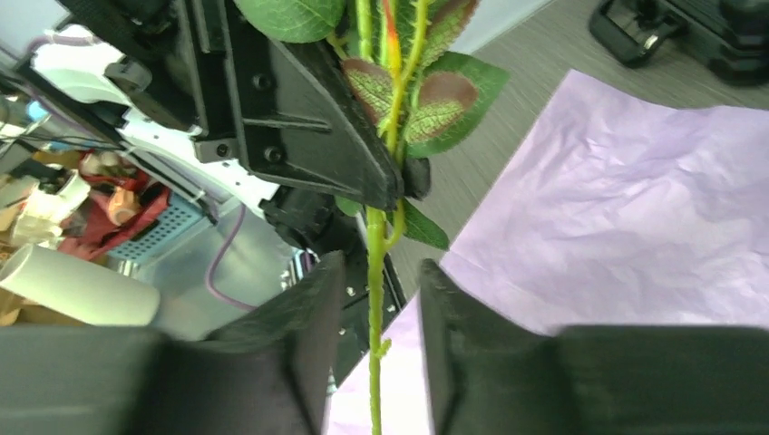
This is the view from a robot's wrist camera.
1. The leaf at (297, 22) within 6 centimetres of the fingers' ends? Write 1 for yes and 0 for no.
0
